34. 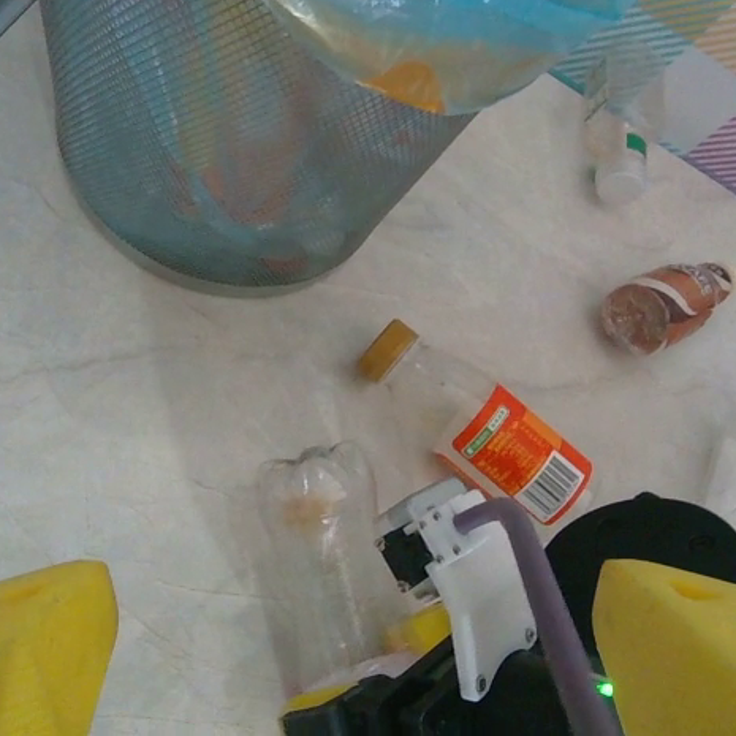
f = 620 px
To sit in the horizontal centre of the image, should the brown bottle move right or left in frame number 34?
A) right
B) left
B) left
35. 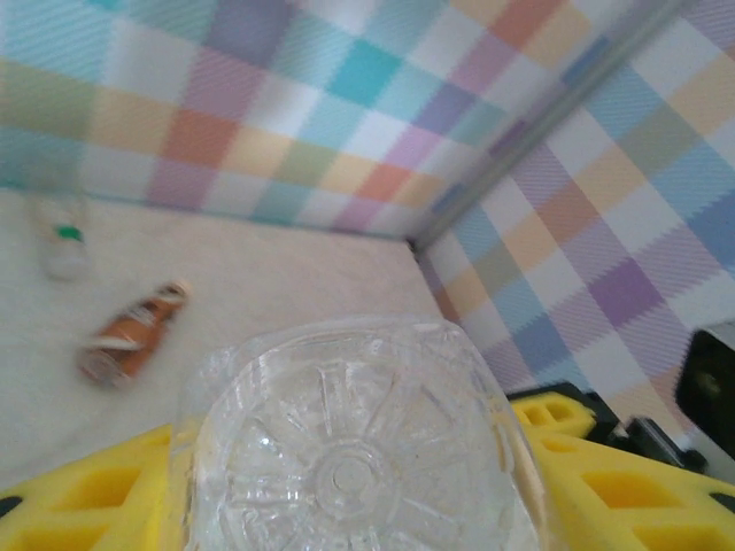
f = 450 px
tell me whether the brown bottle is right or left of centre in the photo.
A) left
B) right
A) left
